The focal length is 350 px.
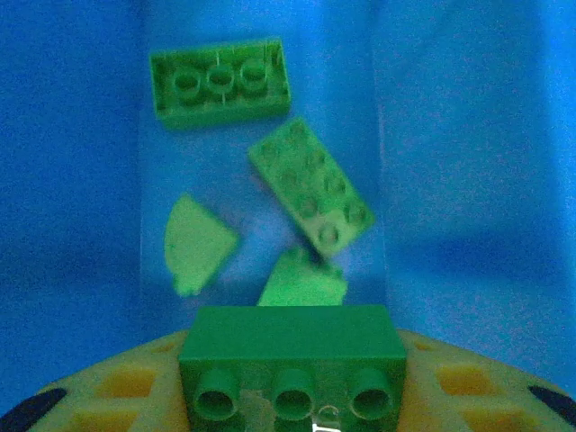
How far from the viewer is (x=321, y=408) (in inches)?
2.90

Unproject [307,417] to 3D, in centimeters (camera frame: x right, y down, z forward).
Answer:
(0.4, 4.2, 7.4)

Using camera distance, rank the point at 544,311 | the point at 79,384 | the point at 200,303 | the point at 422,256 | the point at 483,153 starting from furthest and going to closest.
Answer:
the point at 200,303 → the point at 422,256 → the point at 483,153 → the point at 544,311 → the point at 79,384

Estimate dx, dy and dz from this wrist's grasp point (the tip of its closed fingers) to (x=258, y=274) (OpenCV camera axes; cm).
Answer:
(-1.7, -0.7, 8.4)

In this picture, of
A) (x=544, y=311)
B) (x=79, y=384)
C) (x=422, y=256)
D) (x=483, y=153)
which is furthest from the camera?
(x=422, y=256)

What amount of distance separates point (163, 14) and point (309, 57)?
8.3cm

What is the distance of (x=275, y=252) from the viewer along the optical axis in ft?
0.59

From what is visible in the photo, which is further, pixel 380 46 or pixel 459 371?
pixel 380 46

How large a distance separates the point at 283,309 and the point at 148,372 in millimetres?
31

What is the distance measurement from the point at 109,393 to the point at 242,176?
12.8cm

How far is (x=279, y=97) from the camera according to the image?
0.17m

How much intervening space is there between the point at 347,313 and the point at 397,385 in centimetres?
1.8

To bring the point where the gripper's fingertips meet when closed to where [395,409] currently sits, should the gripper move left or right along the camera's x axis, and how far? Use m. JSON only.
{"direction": "right", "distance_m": 0.021}

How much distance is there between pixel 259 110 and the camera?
0.575 ft

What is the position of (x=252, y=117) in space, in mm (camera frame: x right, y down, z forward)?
(-19, -52, 181)

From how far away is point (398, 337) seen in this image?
76 millimetres

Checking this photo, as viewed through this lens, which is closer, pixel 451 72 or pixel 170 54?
pixel 451 72

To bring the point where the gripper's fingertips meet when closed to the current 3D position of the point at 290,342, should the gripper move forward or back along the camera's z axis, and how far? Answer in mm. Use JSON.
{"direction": "back", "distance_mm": 20}

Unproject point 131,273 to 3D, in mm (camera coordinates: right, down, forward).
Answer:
(-74, 25, 165)

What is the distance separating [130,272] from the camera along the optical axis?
163mm

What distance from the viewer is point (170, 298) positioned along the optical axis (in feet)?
0.56

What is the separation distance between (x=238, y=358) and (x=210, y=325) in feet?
0.04

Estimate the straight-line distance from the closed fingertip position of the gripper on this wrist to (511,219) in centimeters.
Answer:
7.2

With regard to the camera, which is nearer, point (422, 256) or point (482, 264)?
point (482, 264)

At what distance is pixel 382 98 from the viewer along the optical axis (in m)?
0.19

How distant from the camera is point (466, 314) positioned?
0.393ft

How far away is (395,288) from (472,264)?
0.201ft
